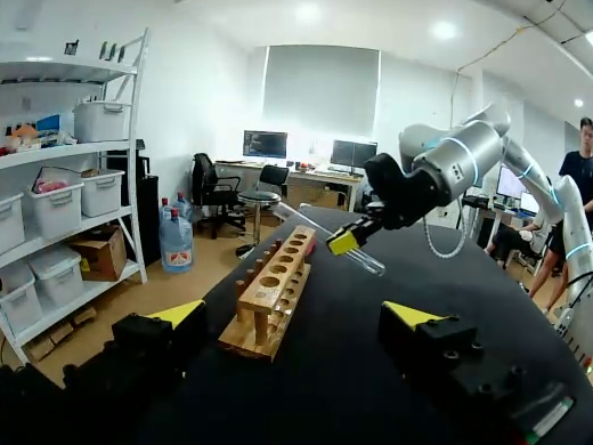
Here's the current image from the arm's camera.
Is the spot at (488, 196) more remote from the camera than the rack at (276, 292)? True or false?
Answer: True.
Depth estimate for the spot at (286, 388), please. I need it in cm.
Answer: 20.5 cm.
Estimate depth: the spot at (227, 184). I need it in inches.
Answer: 116.4 in.
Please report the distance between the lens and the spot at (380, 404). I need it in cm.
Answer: 18.4 cm.
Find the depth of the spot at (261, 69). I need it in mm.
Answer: 2795 mm.
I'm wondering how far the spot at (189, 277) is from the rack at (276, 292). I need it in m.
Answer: 1.650 m.
